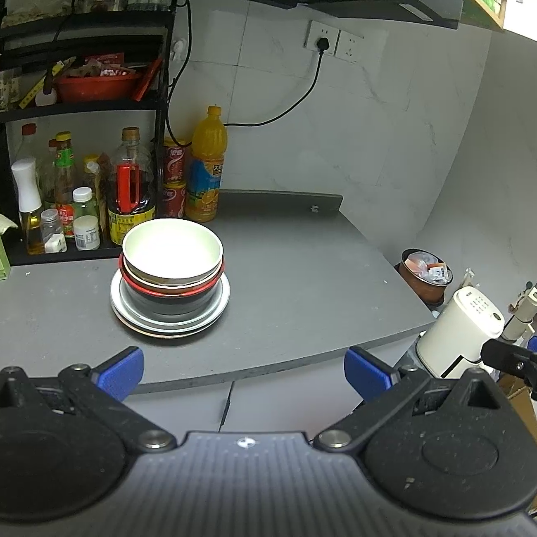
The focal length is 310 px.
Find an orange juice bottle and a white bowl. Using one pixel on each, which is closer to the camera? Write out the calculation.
Orange juice bottle: pixel (210, 135), depth ≈ 60.8 cm
White bowl: pixel (164, 250), depth ≈ 44.3 cm
Comparison: 44.3 < 60.8
Answer: white bowl
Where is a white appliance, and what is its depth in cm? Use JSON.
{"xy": [451, 345], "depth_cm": 71.5}
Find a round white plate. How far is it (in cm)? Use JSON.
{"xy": [118, 305], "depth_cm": 44.0}
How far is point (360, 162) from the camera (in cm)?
87.0
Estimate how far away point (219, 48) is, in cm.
54.5
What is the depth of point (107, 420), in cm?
6.5
